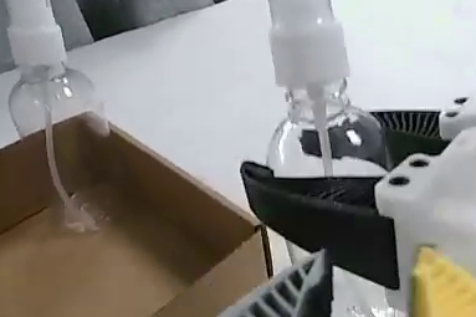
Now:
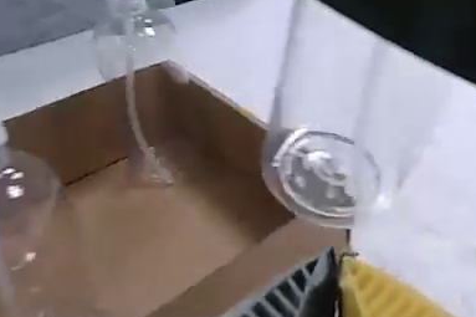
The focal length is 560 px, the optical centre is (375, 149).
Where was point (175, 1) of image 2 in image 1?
[94, 38]
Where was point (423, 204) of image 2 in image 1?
hidden
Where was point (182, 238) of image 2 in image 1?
[107, 286]
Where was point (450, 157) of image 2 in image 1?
hidden
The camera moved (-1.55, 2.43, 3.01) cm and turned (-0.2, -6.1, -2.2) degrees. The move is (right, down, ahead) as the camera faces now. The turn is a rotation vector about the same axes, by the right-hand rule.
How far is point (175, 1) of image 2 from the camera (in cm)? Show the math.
In image 1: (94, 38)
Lens distortion: small
Without the rotation = (94, 38) rotated by (0.2, 6.1, 2.2) degrees = (169, 32)
Disparity in y = 32 - 1 = 31 px
Pixels from centre = 32 - 149 = -117 px
Depth = (focal length × move down - pixels from centre × move ahead) / disparity = (560 × 2.43 - (-117) × 3.01) / 31 = (1360.8 - (-352.17)) / 31 = 1712.97 / 31 = 55.3 cm
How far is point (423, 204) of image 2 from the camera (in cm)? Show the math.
In image 1: hidden, so can't triangulate
Depth ≈ 31.1 cm
